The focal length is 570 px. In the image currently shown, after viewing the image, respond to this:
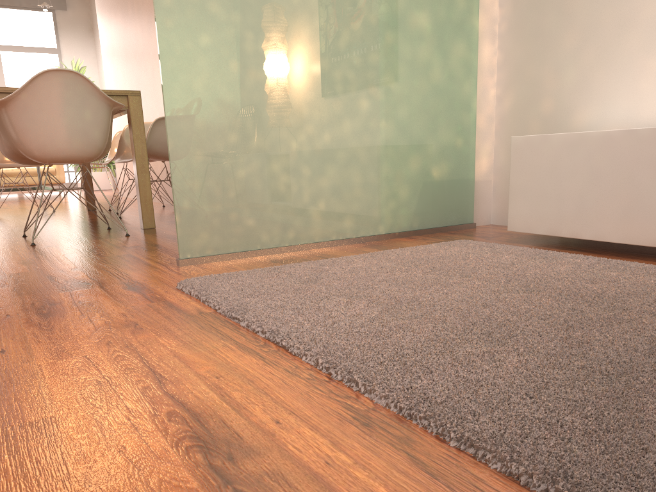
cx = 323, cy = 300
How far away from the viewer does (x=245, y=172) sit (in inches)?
88.6

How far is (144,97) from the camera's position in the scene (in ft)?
18.9

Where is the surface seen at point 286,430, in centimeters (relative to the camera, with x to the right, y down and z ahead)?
(-6, 19, 82)

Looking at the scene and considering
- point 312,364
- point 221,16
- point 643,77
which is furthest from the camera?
point 643,77

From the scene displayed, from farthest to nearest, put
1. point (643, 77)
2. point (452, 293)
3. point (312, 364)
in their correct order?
1. point (643, 77)
2. point (452, 293)
3. point (312, 364)

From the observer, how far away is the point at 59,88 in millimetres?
2822

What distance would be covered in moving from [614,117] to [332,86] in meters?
1.21

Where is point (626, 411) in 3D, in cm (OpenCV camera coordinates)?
(43, 16, 80)

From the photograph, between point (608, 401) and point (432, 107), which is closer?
point (608, 401)

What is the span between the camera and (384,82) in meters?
2.51

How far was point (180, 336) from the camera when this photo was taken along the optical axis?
4.24 ft

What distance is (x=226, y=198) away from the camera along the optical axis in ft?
7.31

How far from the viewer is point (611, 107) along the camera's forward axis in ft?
7.94

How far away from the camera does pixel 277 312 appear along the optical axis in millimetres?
1383

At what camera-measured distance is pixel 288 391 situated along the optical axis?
3.16 ft

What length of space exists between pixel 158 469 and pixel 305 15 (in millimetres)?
2046

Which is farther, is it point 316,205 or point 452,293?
point 316,205

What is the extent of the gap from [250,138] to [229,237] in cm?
40

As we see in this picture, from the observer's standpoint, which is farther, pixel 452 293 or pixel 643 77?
pixel 643 77

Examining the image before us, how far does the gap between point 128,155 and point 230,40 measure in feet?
7.68

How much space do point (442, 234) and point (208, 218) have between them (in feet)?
3.88

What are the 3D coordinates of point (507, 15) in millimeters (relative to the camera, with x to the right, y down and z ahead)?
(906, -1412, 2793)

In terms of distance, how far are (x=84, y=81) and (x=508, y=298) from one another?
2477 mm
